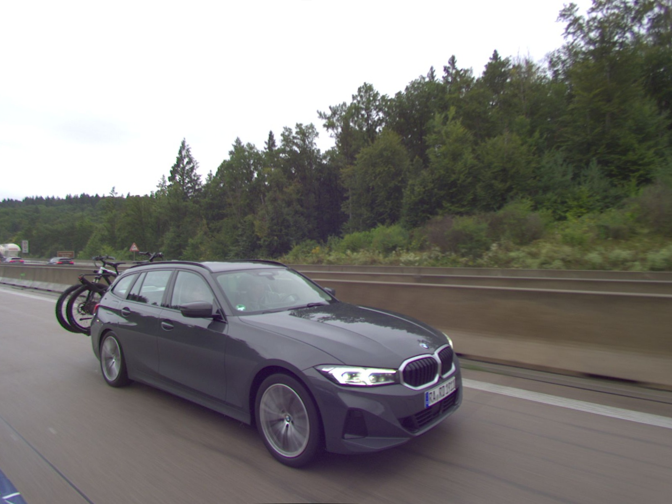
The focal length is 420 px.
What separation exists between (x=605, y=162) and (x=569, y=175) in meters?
8.48

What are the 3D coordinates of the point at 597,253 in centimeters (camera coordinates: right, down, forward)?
(1454, 10, 2463)

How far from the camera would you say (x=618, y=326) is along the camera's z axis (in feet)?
16.9

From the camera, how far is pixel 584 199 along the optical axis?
39229 millimetres

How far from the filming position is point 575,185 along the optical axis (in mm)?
41400

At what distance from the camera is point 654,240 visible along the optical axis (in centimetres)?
2466

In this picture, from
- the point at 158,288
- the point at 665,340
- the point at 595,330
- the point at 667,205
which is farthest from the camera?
the point at 667,205

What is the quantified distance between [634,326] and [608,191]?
46850 mm

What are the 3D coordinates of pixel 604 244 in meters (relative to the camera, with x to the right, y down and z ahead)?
(15.59, -0.43, 25.70)

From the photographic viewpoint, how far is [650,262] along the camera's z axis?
912 inches

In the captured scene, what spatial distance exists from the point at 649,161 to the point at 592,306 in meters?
47.8

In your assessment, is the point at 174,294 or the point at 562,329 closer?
the point at 562,329

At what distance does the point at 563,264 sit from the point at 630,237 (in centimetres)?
433

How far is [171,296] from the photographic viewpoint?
256 inches

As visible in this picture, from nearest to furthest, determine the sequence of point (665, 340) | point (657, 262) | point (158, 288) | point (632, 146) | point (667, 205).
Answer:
point (665, 340), point (158, 288), point (657, 262), point (667, 205), point (632, 146)

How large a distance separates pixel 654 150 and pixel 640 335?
155 ft

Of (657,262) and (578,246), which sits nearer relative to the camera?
(657,262)

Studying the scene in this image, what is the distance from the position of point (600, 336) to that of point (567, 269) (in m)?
22.2

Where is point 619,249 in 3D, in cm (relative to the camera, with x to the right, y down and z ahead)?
(1612, -16, 2517)

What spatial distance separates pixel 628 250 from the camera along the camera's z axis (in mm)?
23639

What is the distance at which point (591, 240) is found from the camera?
26984 mm

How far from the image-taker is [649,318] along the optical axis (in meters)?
5.01

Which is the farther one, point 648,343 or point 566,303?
point 566,303
